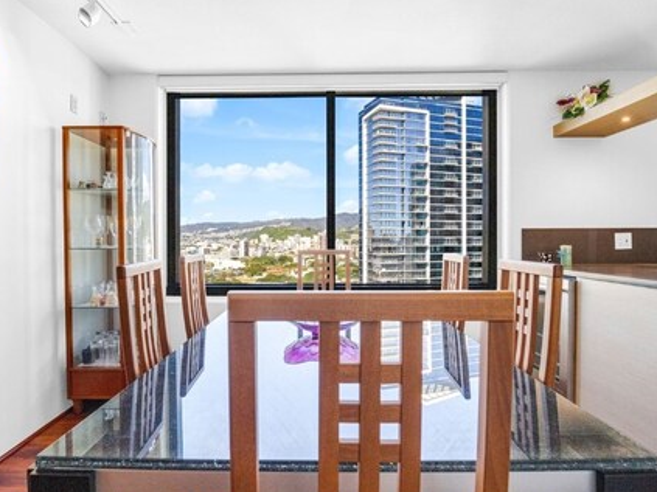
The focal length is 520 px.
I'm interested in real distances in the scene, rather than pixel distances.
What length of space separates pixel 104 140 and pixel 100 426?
9.21 ft

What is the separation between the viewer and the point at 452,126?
169 inches

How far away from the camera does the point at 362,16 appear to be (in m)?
2.89

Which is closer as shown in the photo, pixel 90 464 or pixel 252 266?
pixel 90 464

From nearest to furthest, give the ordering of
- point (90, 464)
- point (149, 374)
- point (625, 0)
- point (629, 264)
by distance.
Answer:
point (90, 464) < point (149, 374) < point (625, 0) < point (629, 264)

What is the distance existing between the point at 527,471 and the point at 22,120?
3.03m

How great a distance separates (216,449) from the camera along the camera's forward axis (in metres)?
0.89

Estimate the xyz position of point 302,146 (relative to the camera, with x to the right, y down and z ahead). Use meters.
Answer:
(-0.22, -0.81, 4.21)

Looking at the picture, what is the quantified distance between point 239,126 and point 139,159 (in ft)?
3.08

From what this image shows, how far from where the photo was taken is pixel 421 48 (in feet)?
11.2

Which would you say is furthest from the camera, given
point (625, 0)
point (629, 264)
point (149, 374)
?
point (629, 264)

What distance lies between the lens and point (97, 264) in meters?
3.46

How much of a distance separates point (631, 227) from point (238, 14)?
319 cm

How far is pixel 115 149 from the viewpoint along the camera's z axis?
3.34 metres

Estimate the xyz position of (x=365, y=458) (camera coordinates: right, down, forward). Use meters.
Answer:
(0.05, 0.29, 0.70)

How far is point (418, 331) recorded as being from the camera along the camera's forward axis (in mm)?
677

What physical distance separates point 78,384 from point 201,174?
186 centimetres

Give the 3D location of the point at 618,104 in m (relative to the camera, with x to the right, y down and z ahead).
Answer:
(1.70, -0.83, 3.10)

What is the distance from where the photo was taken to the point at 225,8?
2.79m

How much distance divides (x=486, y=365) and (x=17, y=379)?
9.35ft

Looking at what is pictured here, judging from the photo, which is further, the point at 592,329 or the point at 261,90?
the point at 261,90

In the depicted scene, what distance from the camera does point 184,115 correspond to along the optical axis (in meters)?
4.21
